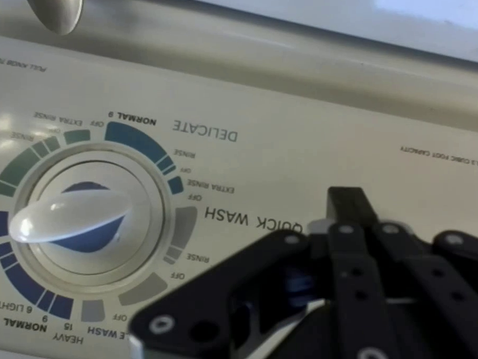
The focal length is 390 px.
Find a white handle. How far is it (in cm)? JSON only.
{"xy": [65, 218], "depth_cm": 15.0}
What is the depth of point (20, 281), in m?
0.175
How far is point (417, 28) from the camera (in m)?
0.197
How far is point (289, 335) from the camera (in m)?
0.086
